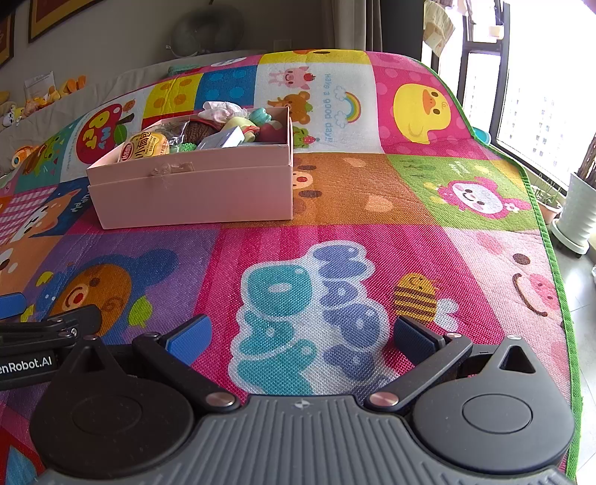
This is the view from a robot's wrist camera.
| proximity winner the mat at (373,194) vs the packet at (145,147) | the packet |
| depth of the surface at (202,85) | 393 millimeters |
| the surface at (113,118) z distance from camera | 385 millimeters |
| measured depth of the surface at (508,242) | 225 millimeters |
| the surface at (239,62) vs the surface at (114,56) closest | the surface at (239,62) |
| the surface at (497,174) range from camera | 344 millimeters |
